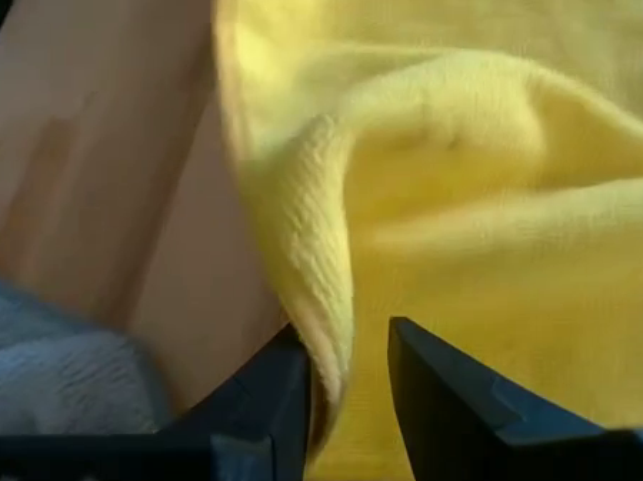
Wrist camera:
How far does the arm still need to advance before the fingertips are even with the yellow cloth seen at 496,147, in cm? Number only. 4.1
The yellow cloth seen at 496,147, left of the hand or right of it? right
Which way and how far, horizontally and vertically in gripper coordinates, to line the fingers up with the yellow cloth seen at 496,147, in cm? right: 4.3, up: 3.9
